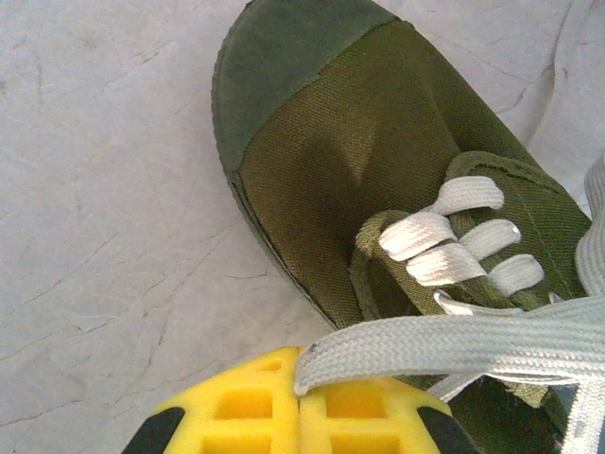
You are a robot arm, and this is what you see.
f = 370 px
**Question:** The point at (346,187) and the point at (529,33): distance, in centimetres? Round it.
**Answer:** The estimated distance from the point at (529,33) to the point at (346,187) is 14 centimetres.

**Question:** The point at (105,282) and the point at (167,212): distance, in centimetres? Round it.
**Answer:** The estimated distance from the point at (167,212) to the point at (105,282) is 4 centimetres.

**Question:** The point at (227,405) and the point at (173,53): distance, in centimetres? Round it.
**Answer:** The estimated distance from the point at (173,53) to the point at (227,405) is 15 centimetres.

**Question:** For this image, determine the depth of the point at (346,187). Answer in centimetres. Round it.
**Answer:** In camera coordinates, the point at (346,187) has a depth of 13 centimetres.

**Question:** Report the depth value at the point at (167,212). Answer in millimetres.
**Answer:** In this image, the depth of the point at (167,212) is roughly 153 millimetres.

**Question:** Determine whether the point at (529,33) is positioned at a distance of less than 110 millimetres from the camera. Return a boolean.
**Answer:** false

